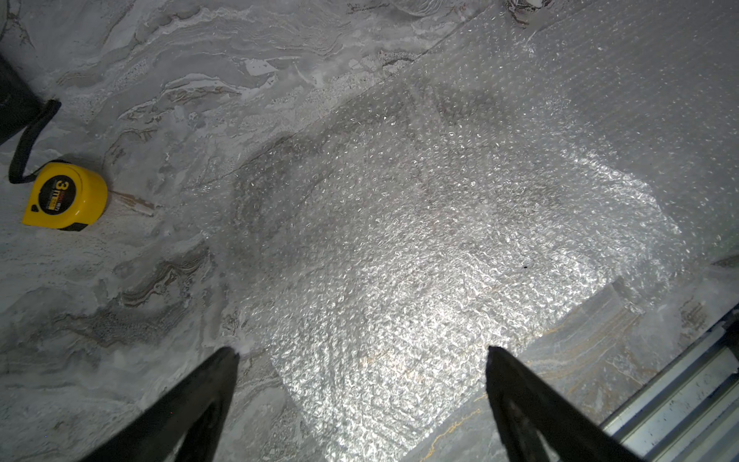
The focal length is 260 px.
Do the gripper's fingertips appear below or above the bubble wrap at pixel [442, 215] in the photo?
below
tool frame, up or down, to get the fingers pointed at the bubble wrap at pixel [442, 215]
down
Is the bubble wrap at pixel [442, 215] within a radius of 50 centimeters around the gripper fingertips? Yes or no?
yes
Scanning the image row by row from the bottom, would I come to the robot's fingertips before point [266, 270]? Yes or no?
yes
